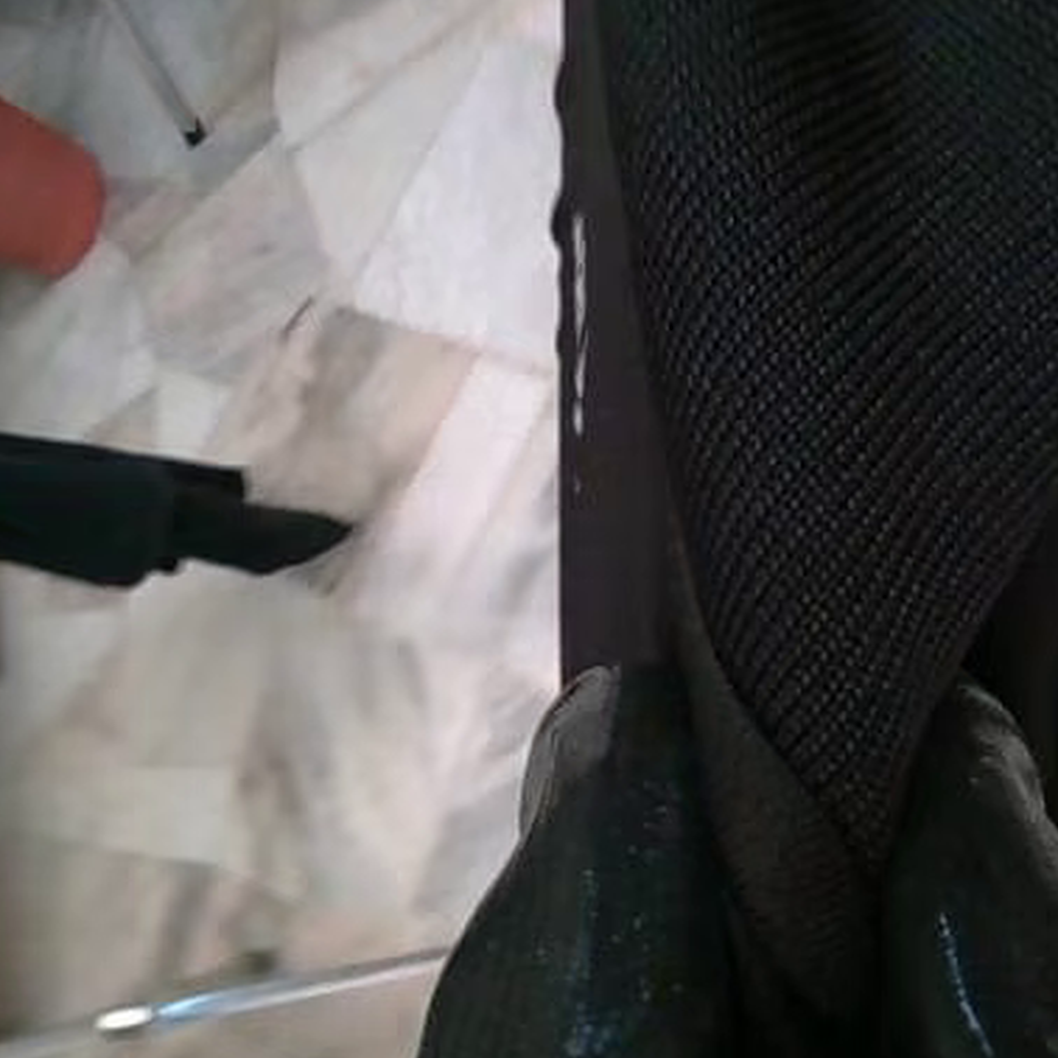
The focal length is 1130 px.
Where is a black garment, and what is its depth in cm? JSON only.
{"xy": [96, 516], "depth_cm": 93.2}
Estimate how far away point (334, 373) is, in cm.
123.0
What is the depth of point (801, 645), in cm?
6.2
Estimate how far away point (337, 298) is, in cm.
123.8
